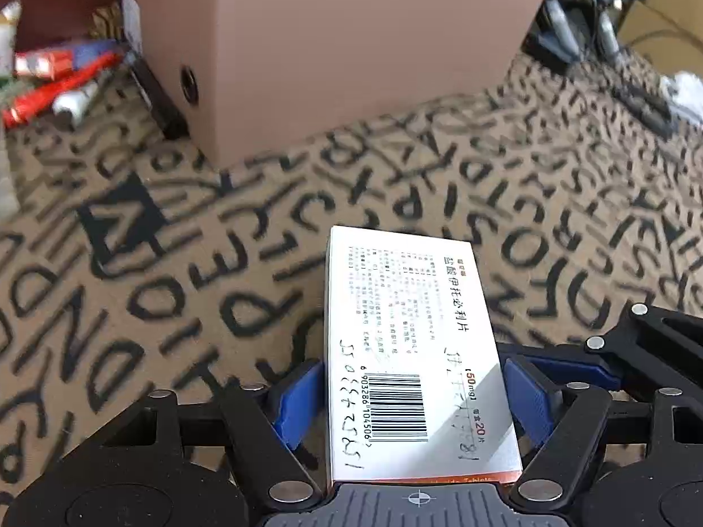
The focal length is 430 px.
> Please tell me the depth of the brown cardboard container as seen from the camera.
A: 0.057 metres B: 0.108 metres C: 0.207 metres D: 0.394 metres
C
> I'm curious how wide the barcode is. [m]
0.018 metres.
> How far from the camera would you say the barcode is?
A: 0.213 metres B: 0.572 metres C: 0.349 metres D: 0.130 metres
D
